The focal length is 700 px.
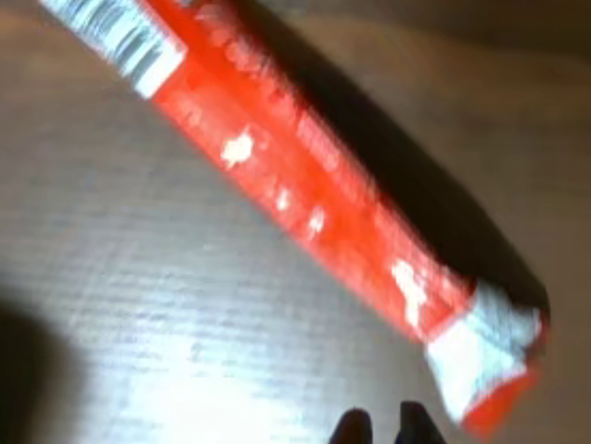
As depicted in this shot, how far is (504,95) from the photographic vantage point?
15.8 centimetres

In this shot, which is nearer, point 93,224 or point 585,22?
point 585,22

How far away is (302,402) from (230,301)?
33 mm

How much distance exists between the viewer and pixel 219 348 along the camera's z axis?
7.10 inches

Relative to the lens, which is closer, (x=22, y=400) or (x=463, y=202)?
(x=463, y=202)

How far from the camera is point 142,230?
17.5cm

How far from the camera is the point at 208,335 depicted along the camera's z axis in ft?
0.590

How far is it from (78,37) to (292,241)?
69 mm

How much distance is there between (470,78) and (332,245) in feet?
0.165

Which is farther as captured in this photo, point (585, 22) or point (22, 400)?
point (22, 400)

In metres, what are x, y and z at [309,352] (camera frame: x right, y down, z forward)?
(0.004, 0.033, 0.178)

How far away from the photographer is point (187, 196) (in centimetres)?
17.2

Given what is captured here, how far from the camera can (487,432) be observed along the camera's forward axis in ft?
0.580

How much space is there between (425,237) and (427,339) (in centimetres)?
2.6

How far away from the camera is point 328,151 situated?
153mm

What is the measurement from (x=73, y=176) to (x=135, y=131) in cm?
1.9

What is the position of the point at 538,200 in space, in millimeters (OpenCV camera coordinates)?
(59, -5, 163)

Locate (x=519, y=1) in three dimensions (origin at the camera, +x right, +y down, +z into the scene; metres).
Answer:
(0.051, -0.050, 0.153)

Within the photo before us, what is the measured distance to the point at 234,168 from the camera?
0.520 feet

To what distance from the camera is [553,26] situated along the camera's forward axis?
15.4 cm

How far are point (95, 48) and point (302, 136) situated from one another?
5.4 centimetres
